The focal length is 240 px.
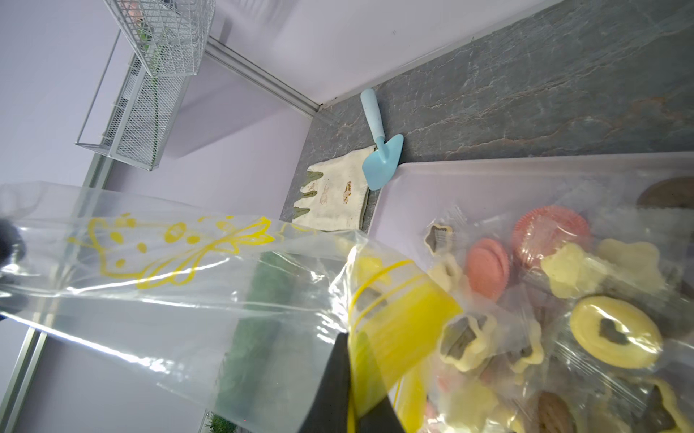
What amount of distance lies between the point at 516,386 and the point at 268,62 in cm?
67.5

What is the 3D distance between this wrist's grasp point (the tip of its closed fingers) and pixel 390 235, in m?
0.207

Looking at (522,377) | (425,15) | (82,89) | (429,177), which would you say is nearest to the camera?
(522,377)

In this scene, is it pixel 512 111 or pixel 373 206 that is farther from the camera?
pixel 373 206

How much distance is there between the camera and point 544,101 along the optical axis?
8.00 inches

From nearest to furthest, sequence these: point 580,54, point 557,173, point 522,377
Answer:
1. point 522,377
2. point 557,173
3. point 580,54

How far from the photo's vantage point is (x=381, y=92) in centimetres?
41.9

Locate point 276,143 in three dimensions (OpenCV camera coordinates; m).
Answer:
(-0.203, -0.178, 0.693)

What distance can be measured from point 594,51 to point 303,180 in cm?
51.5

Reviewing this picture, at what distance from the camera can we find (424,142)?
301 mm

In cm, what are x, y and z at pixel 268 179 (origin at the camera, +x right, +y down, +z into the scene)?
(-22.7, -8.3, 69.1)

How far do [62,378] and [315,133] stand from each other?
74.5 centimetres

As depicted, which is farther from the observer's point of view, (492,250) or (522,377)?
(492,250)

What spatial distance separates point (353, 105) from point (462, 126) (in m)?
0.281

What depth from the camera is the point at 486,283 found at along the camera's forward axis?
185 millimetres

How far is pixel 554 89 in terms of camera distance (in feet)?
0.653

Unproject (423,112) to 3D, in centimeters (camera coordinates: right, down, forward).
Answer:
(9.9, -12.1, 32.0)

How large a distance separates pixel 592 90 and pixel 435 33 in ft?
0.673

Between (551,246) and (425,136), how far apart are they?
0.601 ft

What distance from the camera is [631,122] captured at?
0.157m

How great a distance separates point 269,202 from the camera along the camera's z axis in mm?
700

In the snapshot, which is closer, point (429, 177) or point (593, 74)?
point (593, 74)

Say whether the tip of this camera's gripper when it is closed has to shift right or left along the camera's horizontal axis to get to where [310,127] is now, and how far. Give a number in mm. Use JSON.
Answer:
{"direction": "left", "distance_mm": 105}

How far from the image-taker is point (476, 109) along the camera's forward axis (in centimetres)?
25.4

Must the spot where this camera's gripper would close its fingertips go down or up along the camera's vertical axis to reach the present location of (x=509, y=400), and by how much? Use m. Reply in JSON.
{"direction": "down", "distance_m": 0.056}

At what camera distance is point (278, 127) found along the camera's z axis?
0.690m

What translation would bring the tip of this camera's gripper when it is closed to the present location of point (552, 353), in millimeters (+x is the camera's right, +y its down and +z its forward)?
(118, 27, 46)
